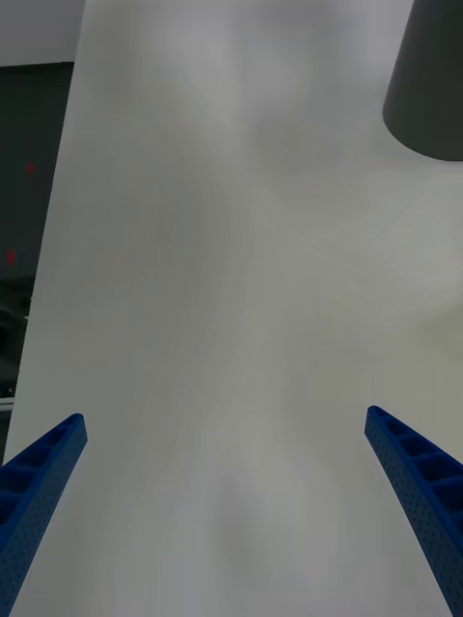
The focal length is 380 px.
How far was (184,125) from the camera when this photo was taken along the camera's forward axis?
0.52 meters

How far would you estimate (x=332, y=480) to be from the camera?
325 mm

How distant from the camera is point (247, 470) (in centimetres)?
32.6

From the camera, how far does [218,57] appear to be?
0.59 metres

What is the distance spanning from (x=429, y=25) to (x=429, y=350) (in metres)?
0.34

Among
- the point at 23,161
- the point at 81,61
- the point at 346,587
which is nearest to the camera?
the point at 346,587

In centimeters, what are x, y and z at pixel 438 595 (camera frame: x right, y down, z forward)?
(16.4, 22.1, 29.2)

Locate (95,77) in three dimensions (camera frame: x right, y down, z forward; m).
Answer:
(-0.201, -0.358, 0.573)

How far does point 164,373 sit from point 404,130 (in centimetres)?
43.4

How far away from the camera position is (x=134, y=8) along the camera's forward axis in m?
0.65

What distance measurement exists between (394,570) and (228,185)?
0.42 metres

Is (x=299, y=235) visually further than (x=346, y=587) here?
Yes

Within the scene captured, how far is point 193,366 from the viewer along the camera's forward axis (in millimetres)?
366

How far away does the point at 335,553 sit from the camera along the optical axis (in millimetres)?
302

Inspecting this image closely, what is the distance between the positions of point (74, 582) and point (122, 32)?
75.4 cm

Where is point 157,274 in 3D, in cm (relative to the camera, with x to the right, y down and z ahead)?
(-7.6, -4.0, 41.2)

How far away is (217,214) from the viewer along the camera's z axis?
1.472ft

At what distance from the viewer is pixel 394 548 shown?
0.30 metres

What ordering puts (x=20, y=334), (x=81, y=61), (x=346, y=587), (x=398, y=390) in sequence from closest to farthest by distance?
1. (x=346, y=587)
2. (x=398, y=390)
3. (x=81, y=61)
4. (x=20, y=334)

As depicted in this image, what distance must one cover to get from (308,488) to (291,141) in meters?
0.42

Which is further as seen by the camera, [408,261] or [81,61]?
[81,61]

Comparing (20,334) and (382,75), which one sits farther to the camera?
(20,334)

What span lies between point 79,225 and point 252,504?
35.2 centimetres
